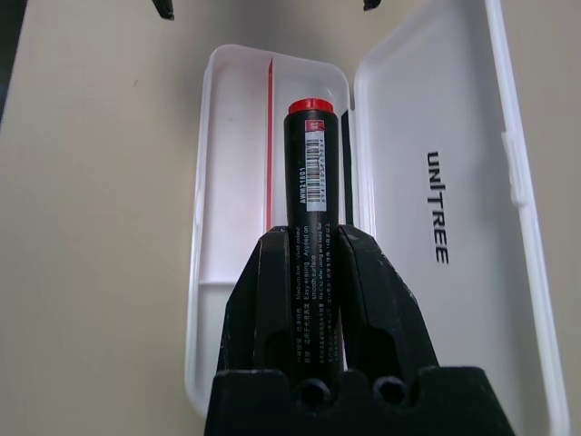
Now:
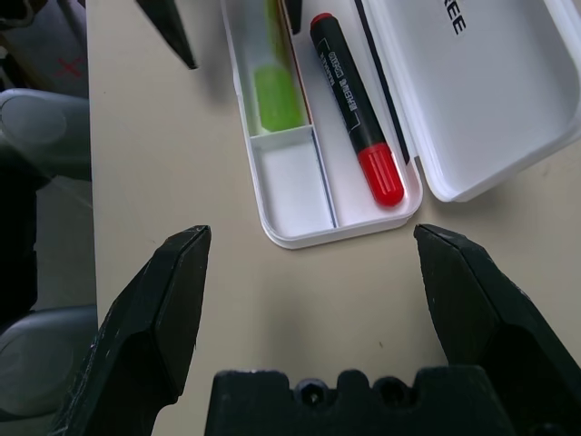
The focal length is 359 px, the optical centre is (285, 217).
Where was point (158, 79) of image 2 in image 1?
[96, 158]
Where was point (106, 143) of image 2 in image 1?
out of view
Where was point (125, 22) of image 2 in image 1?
[71, 64]
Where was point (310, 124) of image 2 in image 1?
hidden
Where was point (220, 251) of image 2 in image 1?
[123, 411]
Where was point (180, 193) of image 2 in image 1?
[88, 324]
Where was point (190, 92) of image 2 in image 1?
[134, 188]
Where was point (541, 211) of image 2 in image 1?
hidden
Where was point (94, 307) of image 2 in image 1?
out of view
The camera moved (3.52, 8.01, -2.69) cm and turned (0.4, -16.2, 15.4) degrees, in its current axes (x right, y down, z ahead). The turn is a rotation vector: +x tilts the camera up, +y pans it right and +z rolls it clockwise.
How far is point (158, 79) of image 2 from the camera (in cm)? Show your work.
Same point in image 1: (96, 158)
Lens distortion: small
Corrected for the turn = (96, 158) rotated by (-0.4, 16.2, -15.4) degrees = (203, 201)
Shift in y = 201 - 79 = 122 px
Pixels from centre = 201 - 217 = -16 px
Depth = (focal length * move down - pixels from centre * move ahead) / shift = (359 * 8.01 - (-16) * (-2.69)) / 122 = (2875.59 - 43.04) / 122 = 2832.55 / 122 = 23.2 cm
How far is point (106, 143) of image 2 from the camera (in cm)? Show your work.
Same point in image 1: out of view, so can't triangulate
Depth by eye ~ 21.9 cm
